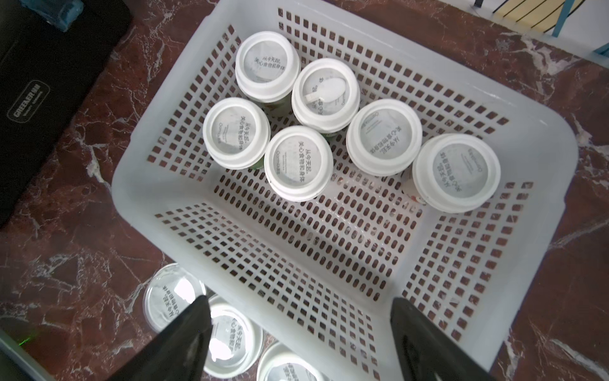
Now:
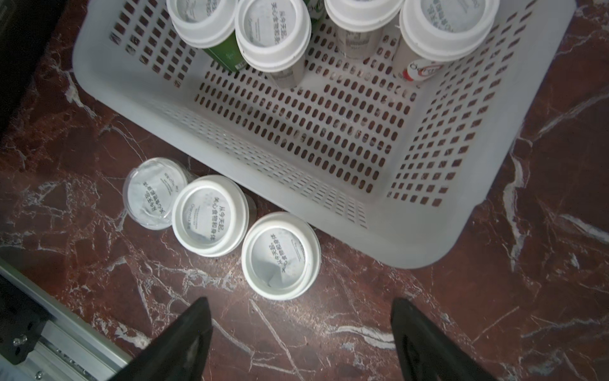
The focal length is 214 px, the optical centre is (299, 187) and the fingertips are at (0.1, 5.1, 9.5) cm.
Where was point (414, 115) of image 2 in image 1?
[421, 230]
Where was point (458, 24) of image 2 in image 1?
[463, 182]
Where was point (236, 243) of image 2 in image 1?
[251, 364]
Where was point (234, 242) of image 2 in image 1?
[249, 363]
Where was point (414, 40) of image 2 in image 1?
[425, 193]
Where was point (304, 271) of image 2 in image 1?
out of view
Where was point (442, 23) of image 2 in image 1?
[450, 178]
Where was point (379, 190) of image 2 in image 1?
[386, 299]
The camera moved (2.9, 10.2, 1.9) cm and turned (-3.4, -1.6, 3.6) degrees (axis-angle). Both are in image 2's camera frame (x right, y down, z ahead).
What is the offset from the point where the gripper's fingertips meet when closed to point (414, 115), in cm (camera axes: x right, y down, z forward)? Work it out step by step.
In image 1: (421, 230)
Lens distortion: small, but non-square pixels can throw off triangulation
Depth ≈ 24.4 cm
Right of the camera ≈ 13.2 cm
Down from the camera ≈ -7.7 cm
From the fingertips = (right, down, depth) - fingertips = (13.2, -7.7, 24.4) - (0.1, 5.1, 9.5) = (13.1, -12.8, 14.9) cm
If I closed now, would that point be between the fingertips? no
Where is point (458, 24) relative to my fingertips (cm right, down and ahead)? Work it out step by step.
In image 1: (463, 182)
Lens distortion: small, but non-square pixels can throw off triangulation
Depth ≈ 17.4 cm
Right of the camera ≈ 13.0 cm
Down from the camera ≈ -12.3 cm
From the fingertips = (right, down, depth) - fingertips = (13.0, -12.3, 17.4) - (0.1, 5.1, 9.5) = (12.9, -17.4, 7.9) cm
If I closed now, would that point be between the fingertips? no
